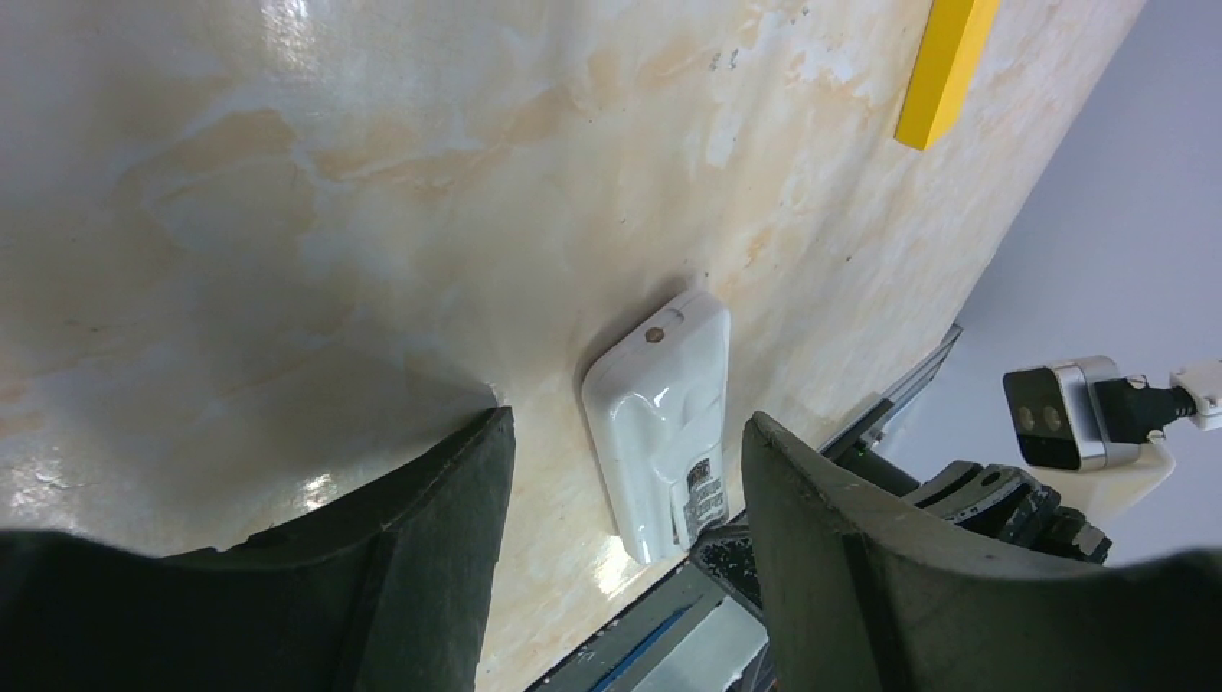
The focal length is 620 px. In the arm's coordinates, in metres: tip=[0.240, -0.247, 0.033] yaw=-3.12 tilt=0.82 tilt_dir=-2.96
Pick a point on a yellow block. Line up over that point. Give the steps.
Yellow block: pixel (964, 35)
Going straight down, the gripper lands at: (557, 379)
Error right in the picture ≈ 0.168 m
Error up in the picture ≈ 0.052 m
Picture right, in the arm's axes = (cos(yaw), sin(yaw)) = (cos(-3.12), sin(-3.12)) = (-1.000, -0.022)
Picture up, in the arm's axes = (-sin(yaw), cos(yaw)) = (0.022, -1.000)
Move = error right × picture right + error up × picture up = 0.168 × (-1.000, -0.022) + 0.052 × (0.022, -1.000) = (-0.167, -0.056) m
Goal = tip + move = (0.240, -0.247) + (-0.167, -0.056) = (0.073, -0.303) m
Length of the move = √((-0.167)² + (-0.056)²) = 0.176 m
Lined up before moving (within 0.02 m)? 0.176 ≥ 0.02, so no
